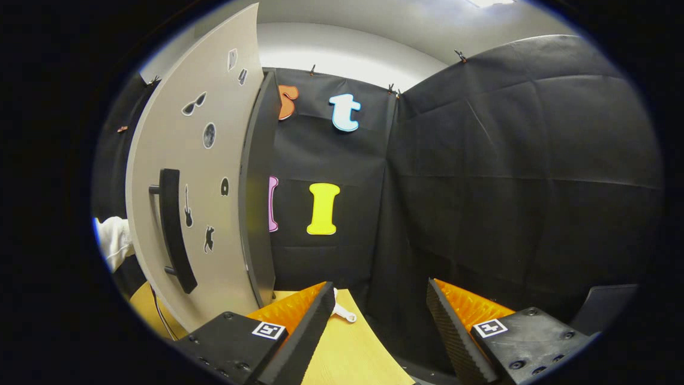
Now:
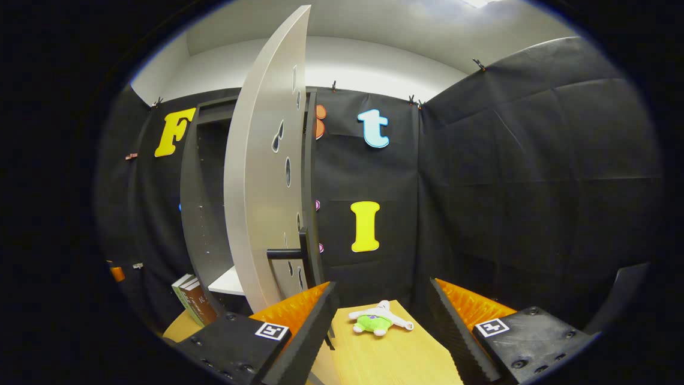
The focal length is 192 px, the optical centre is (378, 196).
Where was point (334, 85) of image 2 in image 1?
[313, 69]
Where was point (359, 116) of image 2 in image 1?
[330, 99]
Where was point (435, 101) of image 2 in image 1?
[413, 90]
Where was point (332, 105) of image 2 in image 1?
[306, 87]
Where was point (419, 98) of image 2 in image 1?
[399, 88]
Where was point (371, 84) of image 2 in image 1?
[352, 71]
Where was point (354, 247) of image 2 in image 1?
[310, 229]
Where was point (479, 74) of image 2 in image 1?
[459, 65]
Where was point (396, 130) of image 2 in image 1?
[368, 115]
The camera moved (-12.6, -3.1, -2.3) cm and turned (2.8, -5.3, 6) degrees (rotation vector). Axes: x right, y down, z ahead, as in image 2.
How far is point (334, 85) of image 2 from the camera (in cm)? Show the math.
In image 1: (313, 69)
Lens distortion: too large to triangulate
Depth ≈ 98.7 cm
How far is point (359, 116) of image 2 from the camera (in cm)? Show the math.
In image 1: (330, 99)
Lens distortion: too large to triangulate
Depth ≈ 105.2 cm
